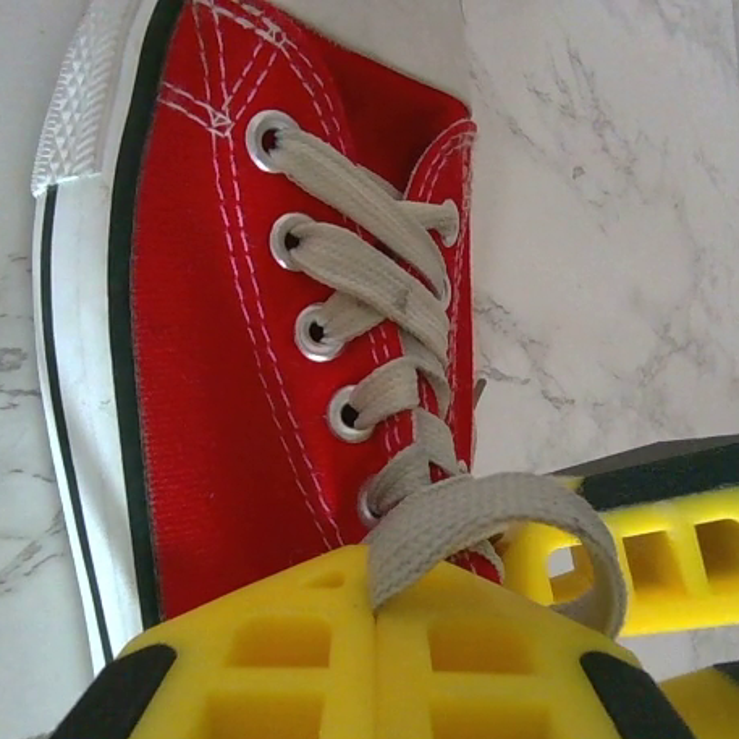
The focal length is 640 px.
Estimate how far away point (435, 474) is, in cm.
10.1
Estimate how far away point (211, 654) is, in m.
0.06
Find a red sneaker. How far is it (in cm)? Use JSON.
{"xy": [217, 306], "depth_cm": 10.0}
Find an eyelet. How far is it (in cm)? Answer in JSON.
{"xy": [267, 122], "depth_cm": 10.3}
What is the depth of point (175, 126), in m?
0.10
